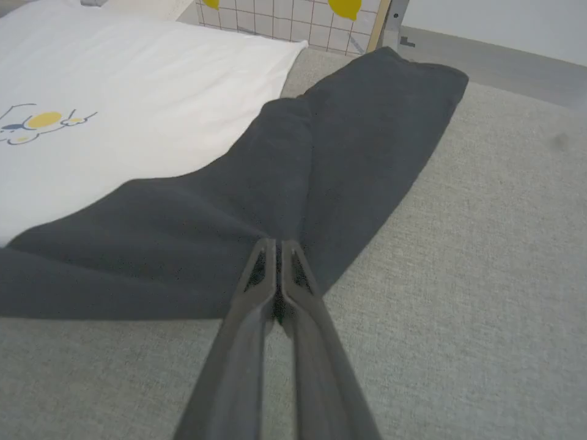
The garment at (x=241, y=195) vs the pale floor at (x=553, y=83), which is nearer the lens?

Looking at the garment at (x=241, y=195) and the pale floor at (x=553, y=83), the camera sits closer to the garment.

what depth is the spot at (x=230, y=70) at

Looking through the camera, the spot at (x=230, y=70) is about 0.273 metres away.

The spot at (x=507, y=189) closer than 0.1 metres to the lens?

No.

